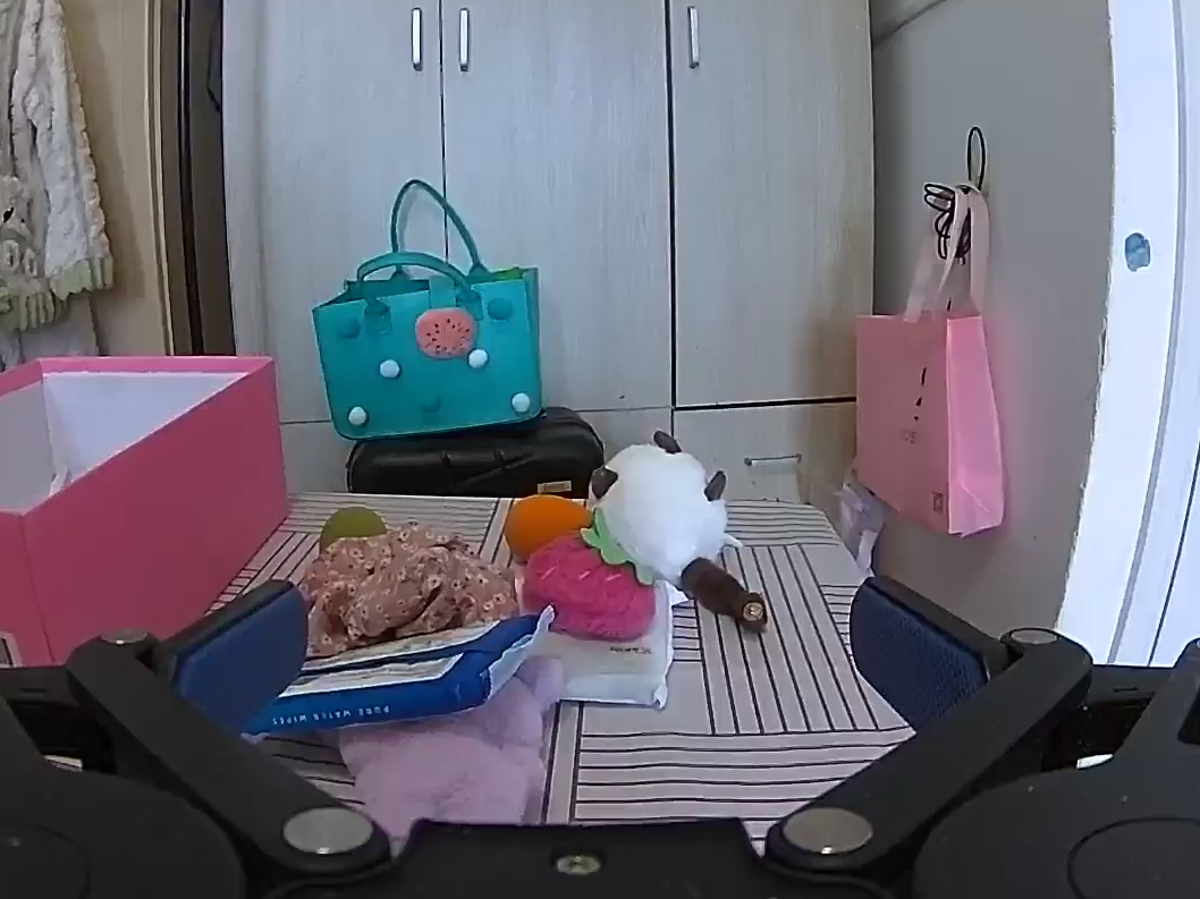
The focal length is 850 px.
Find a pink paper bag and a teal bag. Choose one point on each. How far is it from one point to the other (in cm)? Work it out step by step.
Pink paper bag: pixel (930, 448), depth ≈ 94.2 cm
Teal bag: pixel (420, 355), depth ≈ 108.7 cm
Offset in the image plane ≈ 63.3 cm
Depth offset = 108.7 − 94.2 = 14.5 cm
Total distance = √(offset in the image plane² + depth offset²) = √(63.3² + 14.5²) = 64.9 cm
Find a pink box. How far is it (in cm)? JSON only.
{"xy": [74, 499], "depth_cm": 28.1}
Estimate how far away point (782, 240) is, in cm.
127.6
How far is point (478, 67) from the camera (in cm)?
117.3
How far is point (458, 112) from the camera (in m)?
1.185
